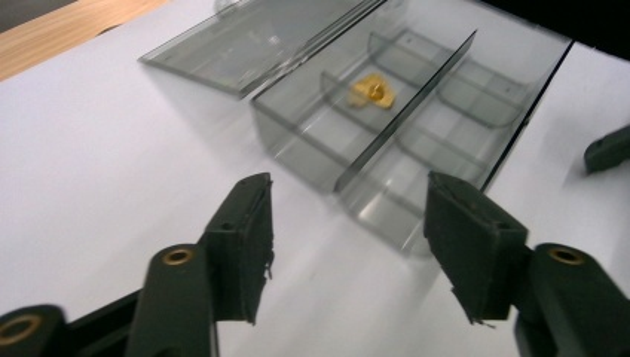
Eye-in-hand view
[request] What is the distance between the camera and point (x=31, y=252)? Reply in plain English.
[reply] The depth of point (x=31, y=252) is 17.0 cm.
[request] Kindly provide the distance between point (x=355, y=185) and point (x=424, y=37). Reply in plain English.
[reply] The segment joining point (x=355, y=185) and point (x=424, y=37) has a length of 18.4 cm.
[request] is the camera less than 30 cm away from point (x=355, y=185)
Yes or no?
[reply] yes
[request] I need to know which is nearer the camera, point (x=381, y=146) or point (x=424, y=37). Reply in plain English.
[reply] Between point (x=381, y=146) and point (x=424, y=37), the one that comes first in depth is point (x=381, y=146).
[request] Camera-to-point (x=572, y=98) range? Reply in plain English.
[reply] The estimated depth of point (x=572, y=98) from the camera is 24.6 cm.
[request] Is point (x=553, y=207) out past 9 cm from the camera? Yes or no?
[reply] yes
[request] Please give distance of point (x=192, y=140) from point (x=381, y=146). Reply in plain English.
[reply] The vector from point (x=192, y=140) to point (x=381, y=146) has a length of 12.3 cm.
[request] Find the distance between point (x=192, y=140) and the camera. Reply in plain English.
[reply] Point (x=192, y=140) has a depth from the camera of 21.1 cm.
